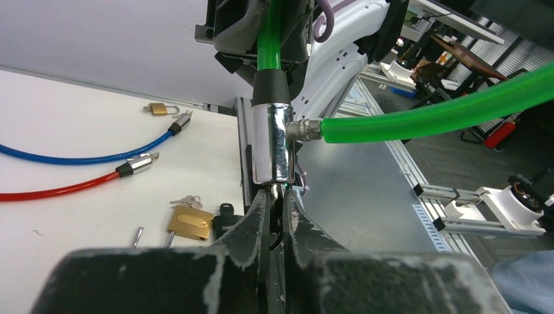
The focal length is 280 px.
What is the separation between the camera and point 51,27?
611mm

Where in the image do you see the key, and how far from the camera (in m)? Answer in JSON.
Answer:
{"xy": [277, 193], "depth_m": 0.130}

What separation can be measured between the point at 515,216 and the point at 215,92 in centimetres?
90.6

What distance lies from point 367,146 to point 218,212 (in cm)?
55.3

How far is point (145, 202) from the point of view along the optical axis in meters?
0.490

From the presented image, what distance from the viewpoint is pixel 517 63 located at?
3.624 m

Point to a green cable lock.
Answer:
[424, 111]

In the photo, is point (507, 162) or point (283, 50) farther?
point (507, 162)

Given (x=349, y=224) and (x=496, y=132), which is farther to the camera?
(x=496, y=132)

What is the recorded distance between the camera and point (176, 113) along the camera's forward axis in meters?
0.678

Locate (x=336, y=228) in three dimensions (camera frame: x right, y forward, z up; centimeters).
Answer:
(11.9, 60.6, -15.2)

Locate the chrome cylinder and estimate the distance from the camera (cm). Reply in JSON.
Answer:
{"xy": [271, 144], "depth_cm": 13.4}

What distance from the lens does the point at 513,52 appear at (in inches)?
143.02

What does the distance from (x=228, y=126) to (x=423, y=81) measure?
403.7cm

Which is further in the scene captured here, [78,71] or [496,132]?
[496,132]

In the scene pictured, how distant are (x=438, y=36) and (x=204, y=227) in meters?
3.696

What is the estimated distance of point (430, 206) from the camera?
2.570ft

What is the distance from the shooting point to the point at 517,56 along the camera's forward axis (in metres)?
3.614

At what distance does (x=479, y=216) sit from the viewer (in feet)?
2.672

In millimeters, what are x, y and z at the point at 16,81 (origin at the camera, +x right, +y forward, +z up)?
(-545, 575, 157)
